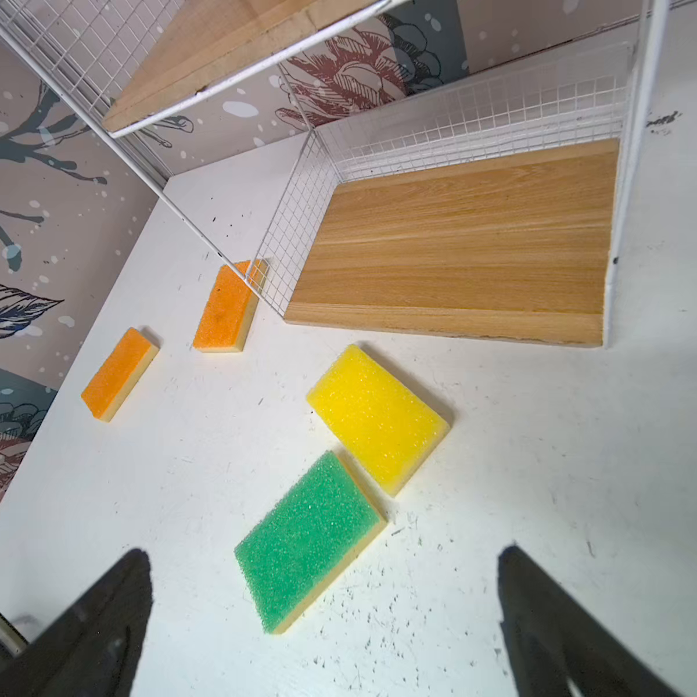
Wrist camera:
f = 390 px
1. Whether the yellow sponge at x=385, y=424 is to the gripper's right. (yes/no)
Yes
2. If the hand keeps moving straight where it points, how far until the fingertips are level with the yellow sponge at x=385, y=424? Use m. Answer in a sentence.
Looking down the gripper's axis, the fingertips are behind the yellow sponge at x=385, y=424 by 0.191 metres.
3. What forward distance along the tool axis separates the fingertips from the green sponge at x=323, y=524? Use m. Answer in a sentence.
In the gripper's forward direction, the gap from the tips to the green sponge at x=323, y=524 measures 0.150 metres.
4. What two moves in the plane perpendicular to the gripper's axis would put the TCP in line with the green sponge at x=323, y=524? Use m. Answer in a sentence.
The sideways and vertical offset from the gripper's axis to the green sponge at x=323, y=524 is 0.002 metres to the right and 0.166 metres down.
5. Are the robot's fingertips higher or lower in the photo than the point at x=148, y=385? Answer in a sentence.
In the photo, the robot's fingertips appear lower than the point at x=148, y=385.
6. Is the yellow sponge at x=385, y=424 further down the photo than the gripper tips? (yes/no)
No.
